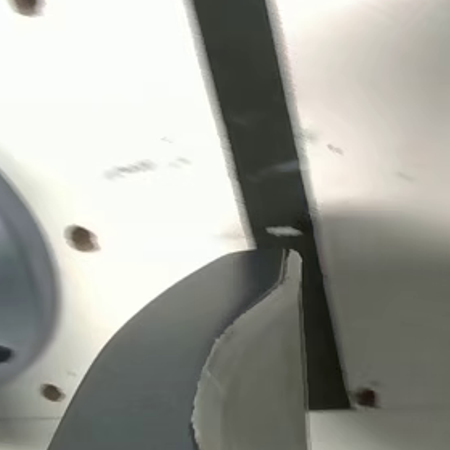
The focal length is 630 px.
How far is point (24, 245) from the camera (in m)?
0.186
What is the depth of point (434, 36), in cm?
14.4
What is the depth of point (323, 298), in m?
0.189
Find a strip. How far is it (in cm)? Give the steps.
Location: (257, 122)
Edges: (235, 174), (298, 158)
Apparent span = sqrt((298 - 235)^2 + (174 - 158)^2) = 65 px
Real span ≈ 1.8 cm
Distance from the camera = focal length * real span / apparent span = 630 * 1.8 / 65 = 17.4 cm
